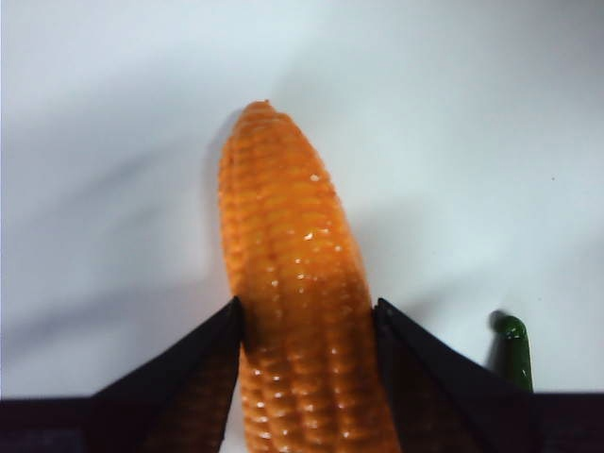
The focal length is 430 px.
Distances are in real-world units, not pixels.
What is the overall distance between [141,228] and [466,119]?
0.488ft

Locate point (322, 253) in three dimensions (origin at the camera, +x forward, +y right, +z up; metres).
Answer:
(0.123, 0.004, -0.008)

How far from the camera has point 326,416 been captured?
11.2 centimetres

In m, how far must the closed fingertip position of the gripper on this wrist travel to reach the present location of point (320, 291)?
0.016

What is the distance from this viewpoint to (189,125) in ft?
0.594

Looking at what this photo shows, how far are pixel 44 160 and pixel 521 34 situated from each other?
0.710ft

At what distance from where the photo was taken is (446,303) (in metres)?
0.182

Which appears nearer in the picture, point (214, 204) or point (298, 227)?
point (298, 227)

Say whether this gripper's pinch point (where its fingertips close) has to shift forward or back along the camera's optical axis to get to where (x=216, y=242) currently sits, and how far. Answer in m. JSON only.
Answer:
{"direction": "forward", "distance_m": 0.043}

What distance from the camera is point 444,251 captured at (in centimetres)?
18.5

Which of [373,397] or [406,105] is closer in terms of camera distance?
[373,397]

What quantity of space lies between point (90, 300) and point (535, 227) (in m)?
0.189

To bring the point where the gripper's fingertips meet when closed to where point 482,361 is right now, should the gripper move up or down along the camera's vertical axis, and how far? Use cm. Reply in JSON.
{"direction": "down", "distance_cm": 2.9}

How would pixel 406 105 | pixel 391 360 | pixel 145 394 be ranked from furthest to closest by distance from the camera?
pixel 406 105 > pixel 391 360 > pixel 145 394

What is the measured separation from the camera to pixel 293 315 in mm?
119

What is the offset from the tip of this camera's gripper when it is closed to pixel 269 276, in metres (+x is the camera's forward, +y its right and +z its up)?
(-0.010, -0.011, 0.013)

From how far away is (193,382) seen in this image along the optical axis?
0.088 metres

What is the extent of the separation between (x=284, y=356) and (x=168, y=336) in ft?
0.231

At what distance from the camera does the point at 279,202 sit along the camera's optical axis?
0.127 m

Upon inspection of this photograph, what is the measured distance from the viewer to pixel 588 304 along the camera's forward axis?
7.41 inches

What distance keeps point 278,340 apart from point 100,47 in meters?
0.147

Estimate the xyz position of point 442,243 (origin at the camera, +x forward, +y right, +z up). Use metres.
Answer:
(0.185, 0.057, -0.007)

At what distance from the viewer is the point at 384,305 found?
0.403ft

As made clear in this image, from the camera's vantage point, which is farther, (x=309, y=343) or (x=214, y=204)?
(x=214, y=204)

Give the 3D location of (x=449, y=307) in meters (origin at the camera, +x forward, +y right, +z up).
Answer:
(0.182, 0.059, -0.034)

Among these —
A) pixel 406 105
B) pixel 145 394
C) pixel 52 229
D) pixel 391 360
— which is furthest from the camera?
pixel 406 105

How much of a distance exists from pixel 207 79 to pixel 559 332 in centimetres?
18.6
